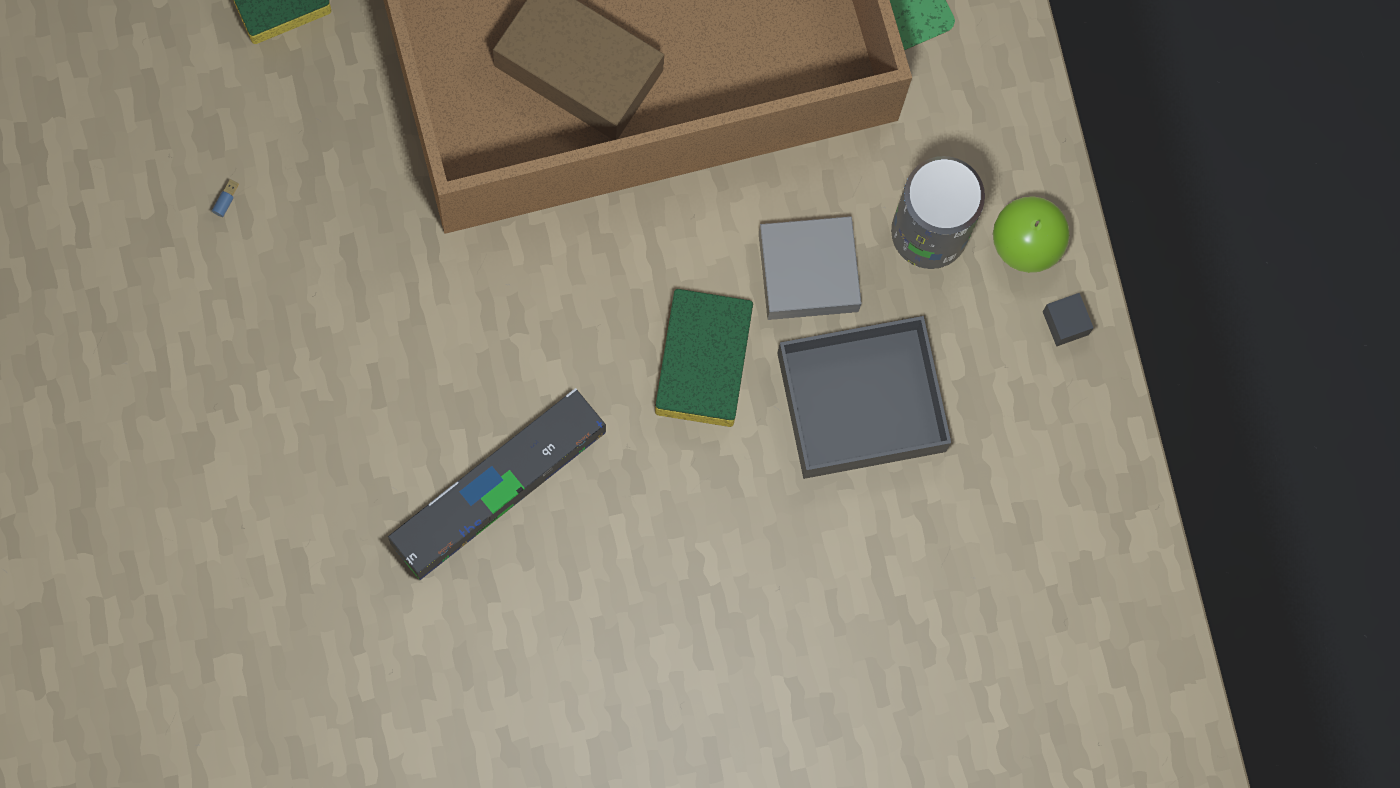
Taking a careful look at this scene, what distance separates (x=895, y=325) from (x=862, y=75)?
231 millimetres

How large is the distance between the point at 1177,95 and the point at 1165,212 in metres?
0.131

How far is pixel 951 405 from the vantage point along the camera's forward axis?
8.933 ft

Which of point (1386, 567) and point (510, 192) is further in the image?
point (1386, 567)

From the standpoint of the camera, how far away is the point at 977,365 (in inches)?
107.51

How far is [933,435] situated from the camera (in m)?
2.713

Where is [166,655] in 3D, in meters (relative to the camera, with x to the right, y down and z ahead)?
(-0.437, 0.214, 2.654)

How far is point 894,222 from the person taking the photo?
8.921 ft

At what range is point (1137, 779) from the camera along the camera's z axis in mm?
2661

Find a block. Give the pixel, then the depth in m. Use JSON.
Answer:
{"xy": [1067, 319], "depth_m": 2.715}

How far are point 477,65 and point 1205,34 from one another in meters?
1.032

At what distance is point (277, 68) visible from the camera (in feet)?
9.067

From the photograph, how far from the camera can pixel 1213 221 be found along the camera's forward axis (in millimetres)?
3441

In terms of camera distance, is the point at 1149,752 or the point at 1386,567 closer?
the point at 1149,752

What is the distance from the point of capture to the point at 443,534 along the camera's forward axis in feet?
8.678

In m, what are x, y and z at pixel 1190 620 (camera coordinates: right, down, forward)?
(0.408, 0.188, 2.691)

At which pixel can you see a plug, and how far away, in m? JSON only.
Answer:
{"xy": [225, 199], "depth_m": 2.726}

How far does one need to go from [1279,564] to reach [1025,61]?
2.644ft
